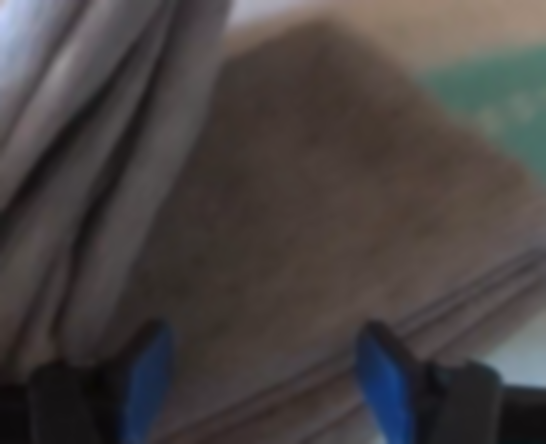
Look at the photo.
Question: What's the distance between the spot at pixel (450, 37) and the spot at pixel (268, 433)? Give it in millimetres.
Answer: 213

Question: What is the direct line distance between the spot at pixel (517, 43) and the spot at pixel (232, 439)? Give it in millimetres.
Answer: 228

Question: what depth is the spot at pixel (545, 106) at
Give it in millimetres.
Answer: 243

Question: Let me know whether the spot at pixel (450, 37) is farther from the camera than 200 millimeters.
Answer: yes

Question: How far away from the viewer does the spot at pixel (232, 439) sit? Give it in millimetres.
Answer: 161

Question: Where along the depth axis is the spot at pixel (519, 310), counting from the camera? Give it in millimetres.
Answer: 182

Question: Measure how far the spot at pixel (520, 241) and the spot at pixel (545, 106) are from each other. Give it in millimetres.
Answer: 94

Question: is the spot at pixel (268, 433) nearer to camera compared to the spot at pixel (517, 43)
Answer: yes

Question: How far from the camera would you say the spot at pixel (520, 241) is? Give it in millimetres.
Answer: 180

